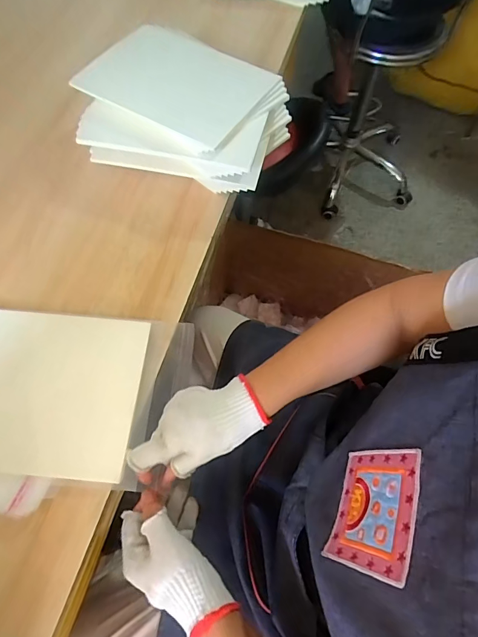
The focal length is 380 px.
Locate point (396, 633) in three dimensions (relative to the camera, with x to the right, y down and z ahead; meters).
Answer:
(0.085, 0.170, 0.206)

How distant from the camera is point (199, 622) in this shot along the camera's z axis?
0.32m

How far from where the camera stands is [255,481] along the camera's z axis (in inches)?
19.96

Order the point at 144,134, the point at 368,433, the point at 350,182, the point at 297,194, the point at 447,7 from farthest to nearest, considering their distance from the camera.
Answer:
the point at 350,182 > the point at 297,194 > the point at 447,7 > the point at 144,134 > the point at 368,433

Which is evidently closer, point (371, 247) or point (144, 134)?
point (144, 134)

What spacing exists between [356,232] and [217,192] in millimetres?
1152

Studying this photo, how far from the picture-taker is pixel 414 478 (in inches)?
9.68

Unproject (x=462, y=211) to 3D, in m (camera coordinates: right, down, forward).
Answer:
(0.962, -0.462, 1.640)

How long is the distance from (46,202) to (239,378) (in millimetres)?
391

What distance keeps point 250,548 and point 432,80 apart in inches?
70.19

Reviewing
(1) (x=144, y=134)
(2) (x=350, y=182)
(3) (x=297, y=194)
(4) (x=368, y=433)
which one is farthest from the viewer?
(2) (x=350, y=182)

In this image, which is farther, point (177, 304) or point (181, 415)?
point (177, 304)

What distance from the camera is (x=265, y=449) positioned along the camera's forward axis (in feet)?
1.70

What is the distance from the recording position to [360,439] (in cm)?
31.8

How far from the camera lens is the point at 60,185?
55.9 cm

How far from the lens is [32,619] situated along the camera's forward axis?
1.167ft

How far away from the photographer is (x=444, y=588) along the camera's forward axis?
19.7cm

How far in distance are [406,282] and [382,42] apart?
1.08 metres

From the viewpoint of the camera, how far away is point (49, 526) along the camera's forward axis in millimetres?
392

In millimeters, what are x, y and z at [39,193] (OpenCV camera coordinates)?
(-294, -185, 561)

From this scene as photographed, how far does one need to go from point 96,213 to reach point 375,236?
1302 mm

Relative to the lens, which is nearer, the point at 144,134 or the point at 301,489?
the point at 301,489

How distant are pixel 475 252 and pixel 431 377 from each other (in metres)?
1.55
